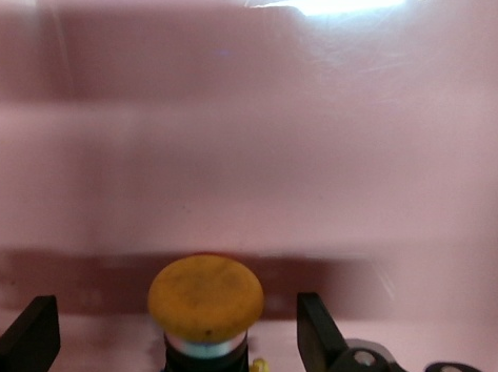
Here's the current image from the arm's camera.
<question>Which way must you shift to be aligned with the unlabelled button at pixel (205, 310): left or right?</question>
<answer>Right.</answer>
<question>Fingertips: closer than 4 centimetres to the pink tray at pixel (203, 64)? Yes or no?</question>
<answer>No.</answer>
